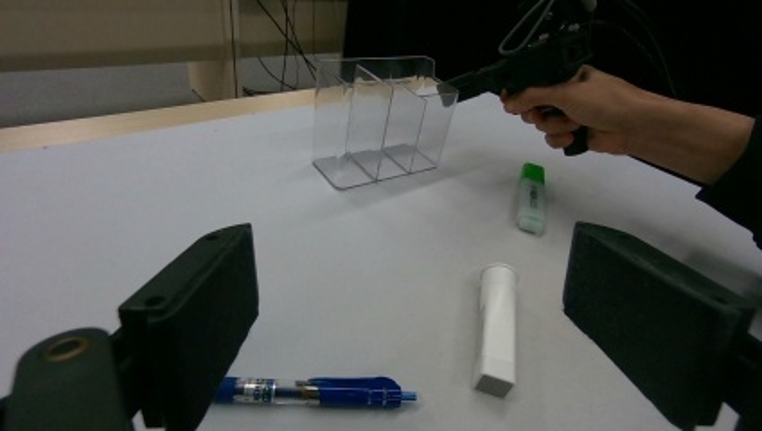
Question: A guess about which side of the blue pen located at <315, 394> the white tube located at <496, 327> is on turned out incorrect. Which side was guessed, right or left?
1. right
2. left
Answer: 2

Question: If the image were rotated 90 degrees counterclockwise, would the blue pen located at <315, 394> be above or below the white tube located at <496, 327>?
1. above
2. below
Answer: 2

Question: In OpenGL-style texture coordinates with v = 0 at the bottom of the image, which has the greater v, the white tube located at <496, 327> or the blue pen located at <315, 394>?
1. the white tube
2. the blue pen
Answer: 1

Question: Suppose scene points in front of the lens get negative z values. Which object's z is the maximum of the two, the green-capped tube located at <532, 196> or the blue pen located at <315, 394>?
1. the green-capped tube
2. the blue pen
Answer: 2

